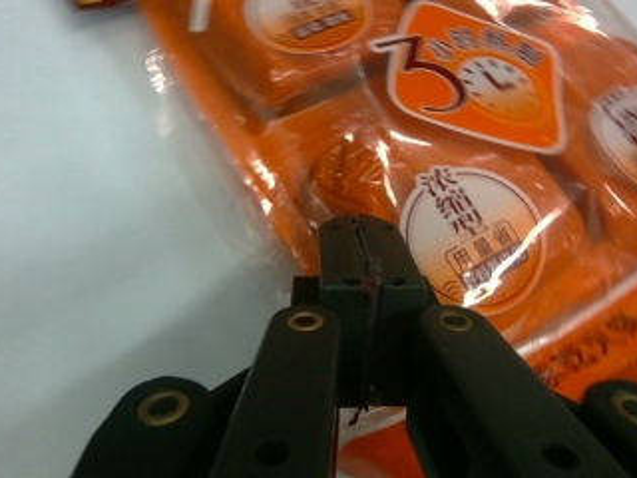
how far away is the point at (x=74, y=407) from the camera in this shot Approximately 4.4 inches
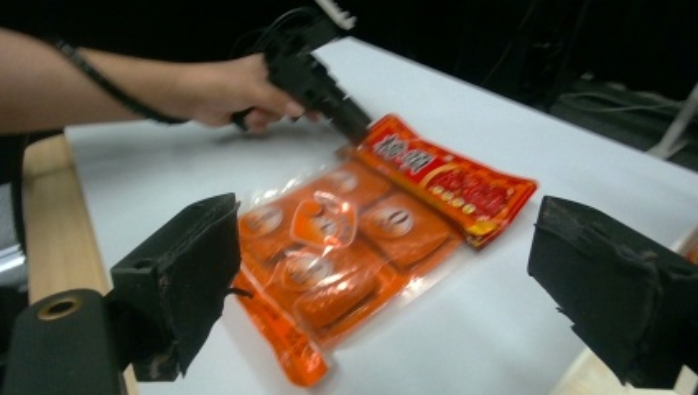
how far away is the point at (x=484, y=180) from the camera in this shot Approximately 12.8 inches
